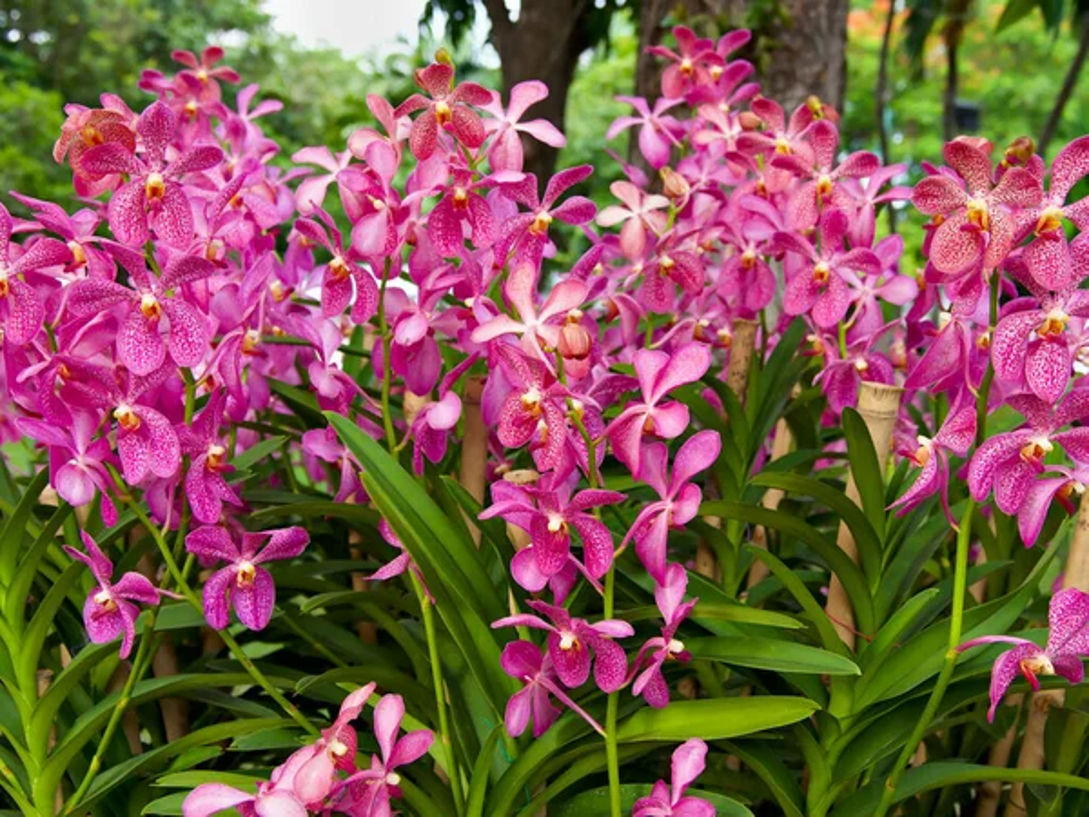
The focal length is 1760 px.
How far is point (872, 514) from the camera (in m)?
0.91
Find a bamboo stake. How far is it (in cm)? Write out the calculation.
Position in the image: (882, 440)
Edges: (844, 643), (884, 383)
Apparent size = √((884 - 844)² + (643 - 383)²) = 263 px
True size ≈ 13.5 cm
Depth = focal length · true size / apparent size = 1760 · 13.5 / 263 = 90.3 cm
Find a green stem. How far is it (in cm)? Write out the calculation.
Position in the image: (222, 632)
Edges: (115, 474), (314, 736)
Apparent size = √((314 - 115)² + (736 - 474)²) = 329 px
True size ≈ 16.0 cm
Depth = focal length · true size / apparent size = 1760 · 16.0 / 329 = 85.6 cm
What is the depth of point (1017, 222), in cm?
73.6
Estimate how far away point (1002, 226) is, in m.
0.73
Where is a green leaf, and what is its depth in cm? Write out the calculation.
Position in the image: (440, 561)
Edges: (331, 413), (512, 692)
Apparent size = √((512 - 331)² + (692 - 413)²) = 333 px
True size ≈ 15.8 cm
Depth = focal length · true size / apparent size = 1760 · 15.8 / 333 = 83.5 cm
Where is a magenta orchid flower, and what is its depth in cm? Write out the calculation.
Position in the image: (670, 496)
Edges: (643, 565), (696, 433)
Apparent size = √((696 - 643)² + (565 - 433)²) = 142 px
True size ≈ 6.3 cm
Depth = focal length · true size / apparent size = 1760 · 6.3 / 142 = 78.1 cm
